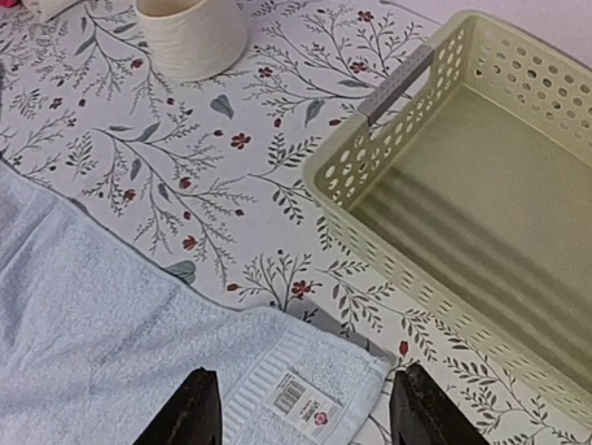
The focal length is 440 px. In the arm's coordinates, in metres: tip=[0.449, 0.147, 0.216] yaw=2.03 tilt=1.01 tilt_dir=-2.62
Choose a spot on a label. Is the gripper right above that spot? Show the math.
Label: at (296, 400)
Spot straight below the gripper: (336, 402)
Gap right in the picture ≈ -0.027 m
Gap up in the picture ≈ 0.002 m
Picture right, in the arm's axes = (cos(yaw), sin(yaw)) = (cos(2.03), sin(2.03)) = (-0.443, 0.896)
Picture up, in the arm's axes = (-sin(yaw), cos(yaw)) = (-0.896, -0.443)
Move = gap right × picture right + gap up × picture up = -0.027 × (-0.443, 0.896) + 0.002 × (-0.896, -0.443) = (0.010, -0.025) m
New position = tip + move = (0.449, 0.147) + (0.010, -0.025) = (0.459, 0.122) m
Distance to move = √(0.010² + (-0.025)²) = 0.027 m
Lined up (within 0.02 m)? 0.027 ≥ 0.02, so no
